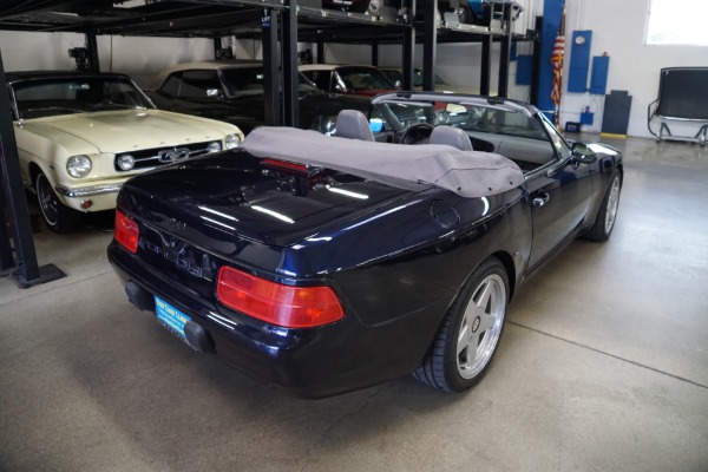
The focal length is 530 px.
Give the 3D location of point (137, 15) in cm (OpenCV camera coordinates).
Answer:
(-240, -244, 588)

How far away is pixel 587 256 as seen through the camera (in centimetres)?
397

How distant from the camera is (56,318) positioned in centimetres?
303

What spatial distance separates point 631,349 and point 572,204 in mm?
914

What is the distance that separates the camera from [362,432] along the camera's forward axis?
6.81 ft

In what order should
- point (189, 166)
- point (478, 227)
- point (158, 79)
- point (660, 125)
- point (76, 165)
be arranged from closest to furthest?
1. point (478, 227)
2. point (189, 166)
3. point (76, 165)
4. point (158, 79)
5. point (660, 125)

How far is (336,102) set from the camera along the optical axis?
21.6 ft

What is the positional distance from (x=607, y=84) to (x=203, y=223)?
10.9 m

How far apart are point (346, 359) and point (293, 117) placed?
342 cm

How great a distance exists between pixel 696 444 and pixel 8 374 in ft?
9.67

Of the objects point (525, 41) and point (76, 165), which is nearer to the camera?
point (76, 165)

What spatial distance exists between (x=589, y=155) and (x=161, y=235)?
8.02 ft

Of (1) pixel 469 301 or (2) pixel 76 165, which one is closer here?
(1) pixel 469 301

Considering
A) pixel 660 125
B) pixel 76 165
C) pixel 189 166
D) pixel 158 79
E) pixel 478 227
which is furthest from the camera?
pixel 660 125

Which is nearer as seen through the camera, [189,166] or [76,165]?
[189,166]

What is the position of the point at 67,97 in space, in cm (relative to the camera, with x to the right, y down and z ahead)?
(-286, -139, 532)

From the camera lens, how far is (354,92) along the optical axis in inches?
316

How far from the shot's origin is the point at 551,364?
8.34 feet

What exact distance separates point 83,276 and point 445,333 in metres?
2.69

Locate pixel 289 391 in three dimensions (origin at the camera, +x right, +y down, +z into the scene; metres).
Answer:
(-0.21, 0.50, 1.70)

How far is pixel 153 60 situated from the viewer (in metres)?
10.1

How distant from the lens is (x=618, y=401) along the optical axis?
2262 mm

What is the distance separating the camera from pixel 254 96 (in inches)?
273
